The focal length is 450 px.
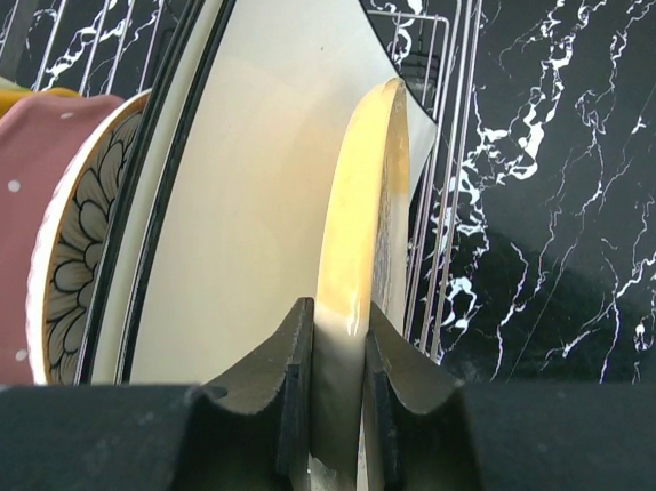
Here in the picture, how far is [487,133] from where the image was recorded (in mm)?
366

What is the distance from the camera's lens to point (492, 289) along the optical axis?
0.343m

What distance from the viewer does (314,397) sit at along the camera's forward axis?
0.371ft

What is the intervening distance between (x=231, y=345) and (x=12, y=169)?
0.151m

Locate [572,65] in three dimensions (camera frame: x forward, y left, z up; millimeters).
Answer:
(367, -205, 151)

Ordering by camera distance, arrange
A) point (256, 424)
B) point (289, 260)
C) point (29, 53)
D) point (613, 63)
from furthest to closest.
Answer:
point (29, 53)
point (613, 63)
point (289, 260)
point (256, 424)

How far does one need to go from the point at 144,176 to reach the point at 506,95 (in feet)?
1.076

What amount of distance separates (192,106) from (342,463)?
114mm

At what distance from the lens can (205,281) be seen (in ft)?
0.511

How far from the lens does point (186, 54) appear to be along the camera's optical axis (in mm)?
141

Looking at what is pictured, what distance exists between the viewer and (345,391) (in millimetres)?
112

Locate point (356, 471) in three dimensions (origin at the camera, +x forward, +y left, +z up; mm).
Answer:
(113, -7, -58)

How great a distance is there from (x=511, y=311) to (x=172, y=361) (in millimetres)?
271

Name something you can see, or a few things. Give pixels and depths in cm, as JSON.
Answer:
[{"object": "squarish plate", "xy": [263, 190], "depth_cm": 17.5}, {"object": "yellow-cream plate", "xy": [367, 201], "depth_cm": 12.3}]

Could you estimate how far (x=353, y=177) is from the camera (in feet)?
0.417

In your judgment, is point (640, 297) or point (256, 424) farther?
point (640, 297)

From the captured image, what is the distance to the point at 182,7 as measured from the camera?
425 mm

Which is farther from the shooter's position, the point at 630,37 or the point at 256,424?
the point at 630,37
